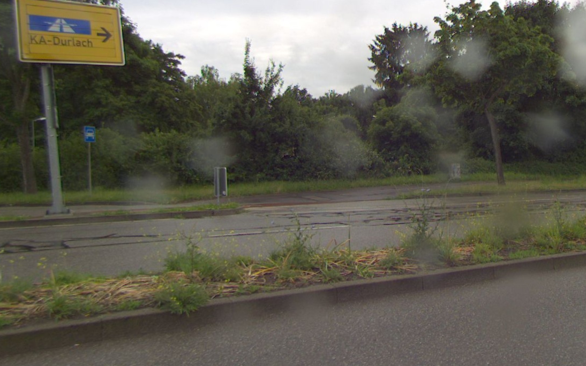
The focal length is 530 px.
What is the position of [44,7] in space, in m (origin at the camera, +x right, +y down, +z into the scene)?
(-5.55, -3.85, 12.69)

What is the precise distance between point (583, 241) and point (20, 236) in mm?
9183

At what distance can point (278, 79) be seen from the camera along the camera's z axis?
94.4 feet

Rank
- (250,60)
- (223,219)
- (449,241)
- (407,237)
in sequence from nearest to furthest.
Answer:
(449,241) → (407,237) → (223,219) → (250,60)

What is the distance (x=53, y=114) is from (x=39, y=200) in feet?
64.3

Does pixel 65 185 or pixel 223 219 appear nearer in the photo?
pixel 223 219

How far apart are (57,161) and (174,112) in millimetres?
13430

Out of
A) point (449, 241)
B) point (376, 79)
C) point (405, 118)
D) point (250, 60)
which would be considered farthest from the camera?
point (376, 79)

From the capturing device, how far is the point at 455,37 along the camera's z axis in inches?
890

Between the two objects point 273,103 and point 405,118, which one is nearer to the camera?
point 273,103

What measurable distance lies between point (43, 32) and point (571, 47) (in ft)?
104

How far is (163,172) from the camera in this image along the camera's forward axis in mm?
27770

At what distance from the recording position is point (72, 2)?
13.1 meters

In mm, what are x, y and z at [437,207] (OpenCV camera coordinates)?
(1638, 269, 5819)

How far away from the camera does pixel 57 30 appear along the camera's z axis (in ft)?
42.2

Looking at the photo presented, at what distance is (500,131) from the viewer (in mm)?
33060

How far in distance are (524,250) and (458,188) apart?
17097mm

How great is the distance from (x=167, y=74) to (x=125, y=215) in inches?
1159

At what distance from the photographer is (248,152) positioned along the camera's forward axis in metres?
28.4

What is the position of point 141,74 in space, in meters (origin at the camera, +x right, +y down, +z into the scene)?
(-6.76, -4.79, 24.98)

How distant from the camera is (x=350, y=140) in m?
29.6

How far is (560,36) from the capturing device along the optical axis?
3272 centimetres
